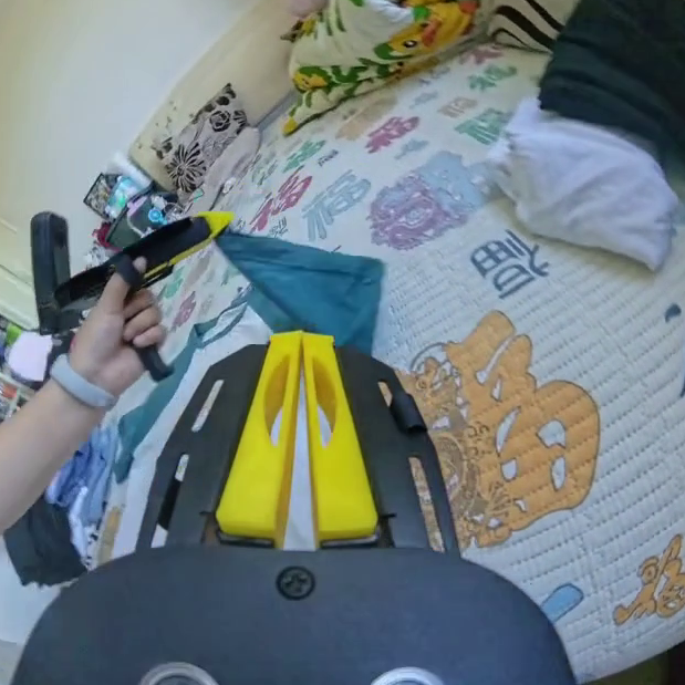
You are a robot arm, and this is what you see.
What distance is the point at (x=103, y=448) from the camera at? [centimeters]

56.1 centimeters

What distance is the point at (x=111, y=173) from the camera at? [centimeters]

145.4 centimeters

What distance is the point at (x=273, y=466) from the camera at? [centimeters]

6.9 centimeters

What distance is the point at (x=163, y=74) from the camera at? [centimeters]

122.9 centimeters

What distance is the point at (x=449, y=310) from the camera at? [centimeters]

25.0 centimeters

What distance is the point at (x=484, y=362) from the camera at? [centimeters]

21.3 centimeters

